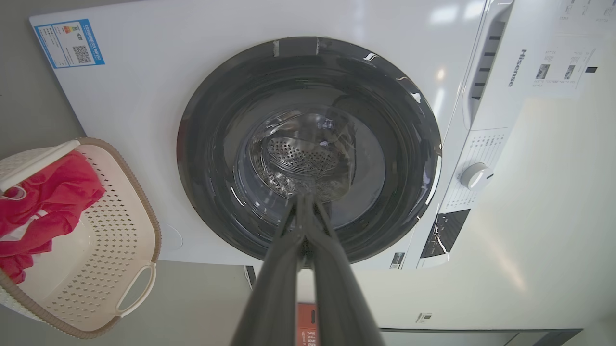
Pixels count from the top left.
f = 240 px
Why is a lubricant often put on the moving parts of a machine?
It reduces friction and wear between the parts.
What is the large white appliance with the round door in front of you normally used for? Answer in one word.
Washing
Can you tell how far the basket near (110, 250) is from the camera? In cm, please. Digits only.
52.3
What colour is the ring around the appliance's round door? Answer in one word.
Black
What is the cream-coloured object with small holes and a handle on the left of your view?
A laundry basket
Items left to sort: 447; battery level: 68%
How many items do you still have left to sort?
There are 447 items left to sort.
